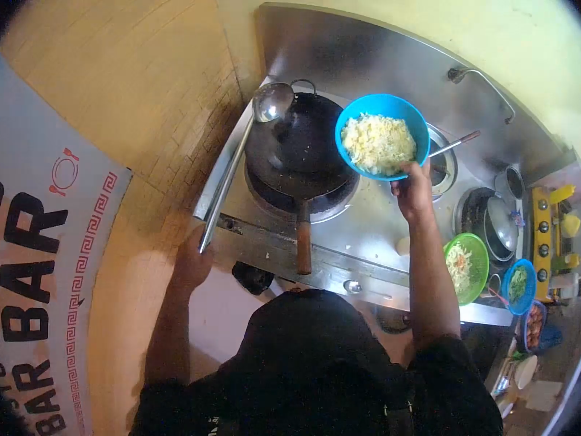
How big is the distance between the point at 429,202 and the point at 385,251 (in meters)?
0.375

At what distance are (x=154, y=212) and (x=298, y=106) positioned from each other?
0.681m

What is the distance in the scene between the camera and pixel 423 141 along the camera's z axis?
1.119 ft

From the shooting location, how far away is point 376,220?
0.687m

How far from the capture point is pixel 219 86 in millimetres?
857

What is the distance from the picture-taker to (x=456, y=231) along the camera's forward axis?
2.119 feet

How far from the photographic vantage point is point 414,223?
35.4cm

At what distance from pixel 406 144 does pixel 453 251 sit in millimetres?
488

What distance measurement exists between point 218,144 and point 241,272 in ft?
2.233

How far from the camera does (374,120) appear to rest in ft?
1.284

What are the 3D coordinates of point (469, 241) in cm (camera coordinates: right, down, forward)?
(59.9, 7.9, 56.9)

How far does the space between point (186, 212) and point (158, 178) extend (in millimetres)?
289

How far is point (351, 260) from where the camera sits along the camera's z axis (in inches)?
26.29

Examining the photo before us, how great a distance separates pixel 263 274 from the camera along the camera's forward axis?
1.107 metres

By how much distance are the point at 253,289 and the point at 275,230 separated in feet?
1.885

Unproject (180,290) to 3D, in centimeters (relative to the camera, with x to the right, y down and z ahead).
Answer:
(-21.4, 14.0, 37.9)

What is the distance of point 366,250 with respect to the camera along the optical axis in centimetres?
67.3

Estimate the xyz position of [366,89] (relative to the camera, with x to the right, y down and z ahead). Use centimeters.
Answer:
(31.3, -53.3, 77.7)
